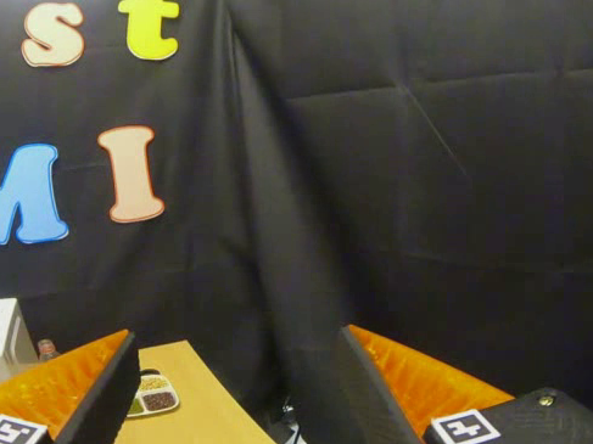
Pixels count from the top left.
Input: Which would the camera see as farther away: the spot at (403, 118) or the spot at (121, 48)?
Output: the spot at (121, 48)
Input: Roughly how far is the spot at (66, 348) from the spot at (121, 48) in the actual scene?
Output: 102.9 cm
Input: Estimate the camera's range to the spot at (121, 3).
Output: 97.6 cm
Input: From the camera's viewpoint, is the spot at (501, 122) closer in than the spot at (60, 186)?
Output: yes
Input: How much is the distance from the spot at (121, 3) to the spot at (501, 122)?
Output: 117.0 cm
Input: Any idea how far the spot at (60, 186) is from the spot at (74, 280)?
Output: 29.1 cm
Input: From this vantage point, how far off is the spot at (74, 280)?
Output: 90.9 cm
